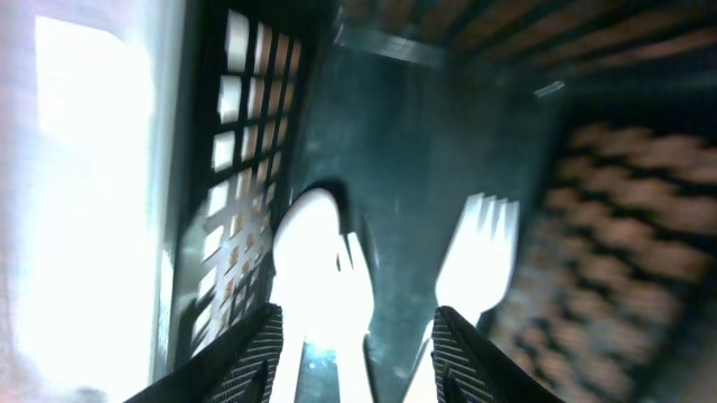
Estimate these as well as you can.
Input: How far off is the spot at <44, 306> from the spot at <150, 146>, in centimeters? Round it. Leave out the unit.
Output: 10
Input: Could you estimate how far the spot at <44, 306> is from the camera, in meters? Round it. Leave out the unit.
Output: 0.18
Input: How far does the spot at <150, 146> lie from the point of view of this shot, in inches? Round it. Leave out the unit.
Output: 6
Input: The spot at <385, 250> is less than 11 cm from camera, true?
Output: No
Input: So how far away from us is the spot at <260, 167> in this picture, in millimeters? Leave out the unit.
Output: 113
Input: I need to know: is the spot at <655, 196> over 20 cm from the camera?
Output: No
